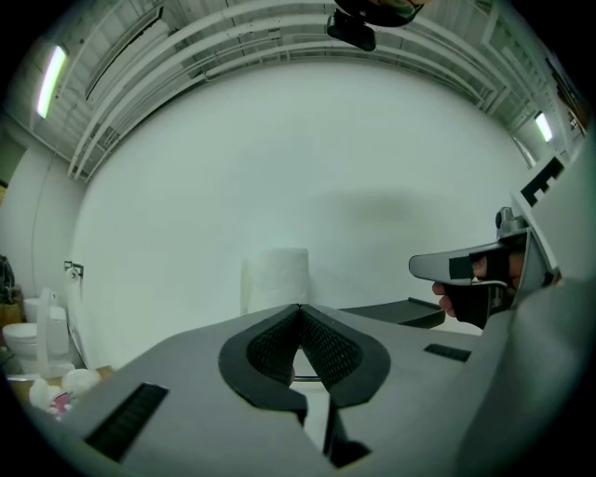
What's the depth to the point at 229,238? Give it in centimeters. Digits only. 30.5
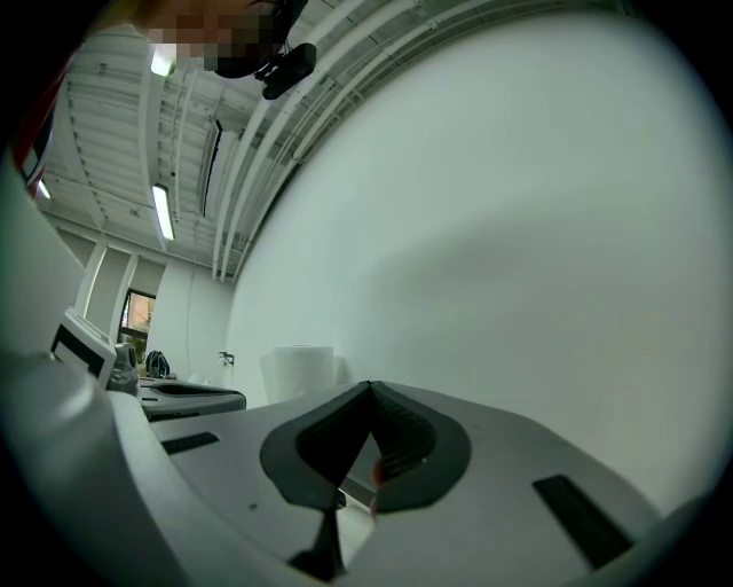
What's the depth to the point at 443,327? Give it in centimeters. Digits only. 19.3
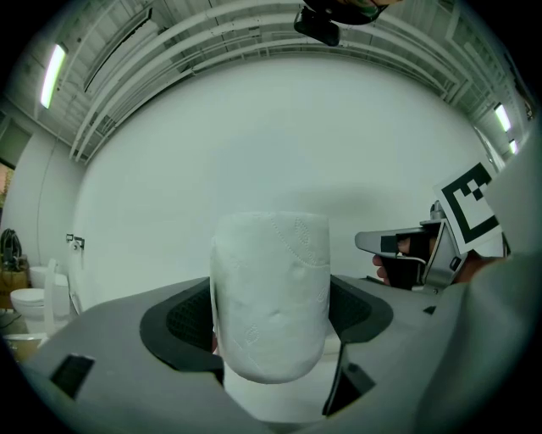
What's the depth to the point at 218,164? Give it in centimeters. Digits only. 39.5
